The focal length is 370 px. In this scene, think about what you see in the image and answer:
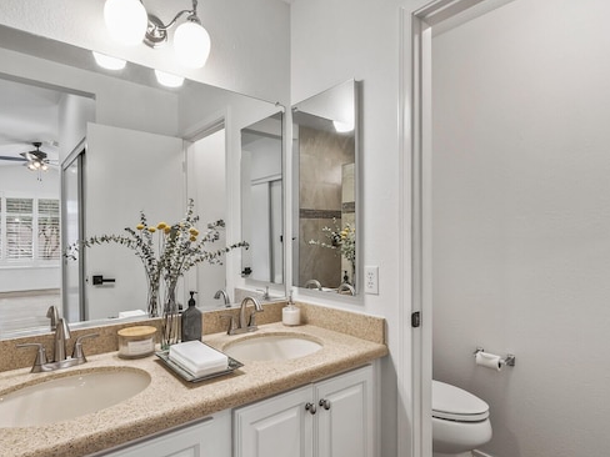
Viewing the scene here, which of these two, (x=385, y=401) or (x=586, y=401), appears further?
(x=586, y=401)

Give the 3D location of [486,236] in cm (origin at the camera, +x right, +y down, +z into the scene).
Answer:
(102, 5, 217)

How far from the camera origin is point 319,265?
1756 mm

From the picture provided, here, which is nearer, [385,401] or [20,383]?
[20,383]

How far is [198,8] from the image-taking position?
1592 millimetres

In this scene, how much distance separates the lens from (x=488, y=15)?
87.4 inches

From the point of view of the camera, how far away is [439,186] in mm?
2400

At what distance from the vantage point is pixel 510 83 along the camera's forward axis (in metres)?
2.13

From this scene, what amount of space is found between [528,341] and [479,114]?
1286 mm

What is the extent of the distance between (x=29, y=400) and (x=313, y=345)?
3.23 feet

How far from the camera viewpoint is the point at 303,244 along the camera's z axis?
6.01ft

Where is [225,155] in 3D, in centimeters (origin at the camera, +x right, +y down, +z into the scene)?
(-39, -36, 177)

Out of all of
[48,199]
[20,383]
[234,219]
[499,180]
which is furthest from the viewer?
[499,180]

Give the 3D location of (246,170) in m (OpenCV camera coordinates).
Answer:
(-0.30, -0.29, 1.85)

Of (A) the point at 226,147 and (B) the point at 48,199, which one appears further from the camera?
(A) the point at 226,147

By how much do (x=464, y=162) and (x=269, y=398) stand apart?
6.01ft

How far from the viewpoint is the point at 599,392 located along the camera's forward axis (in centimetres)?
179

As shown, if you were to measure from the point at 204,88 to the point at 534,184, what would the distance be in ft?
5.62

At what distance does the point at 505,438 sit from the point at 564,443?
276mm

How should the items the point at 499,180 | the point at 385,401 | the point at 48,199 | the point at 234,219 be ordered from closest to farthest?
the point at 48,199
the point at 385,401
the point at 234,219
the point at 499,180

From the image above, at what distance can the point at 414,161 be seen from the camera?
1.42 m

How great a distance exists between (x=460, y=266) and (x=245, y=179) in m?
1.40

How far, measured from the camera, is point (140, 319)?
54.0 inches
